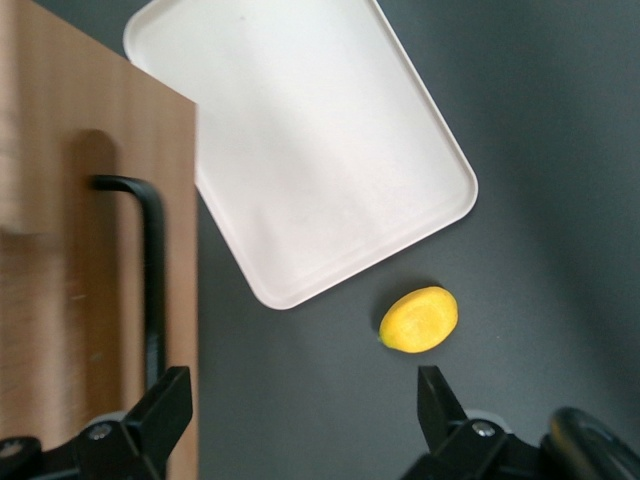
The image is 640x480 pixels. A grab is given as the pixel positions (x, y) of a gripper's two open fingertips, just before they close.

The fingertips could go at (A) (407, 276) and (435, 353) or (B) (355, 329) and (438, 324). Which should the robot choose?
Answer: A

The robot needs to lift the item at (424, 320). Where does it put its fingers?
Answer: [[398, 286], [435, 348]]

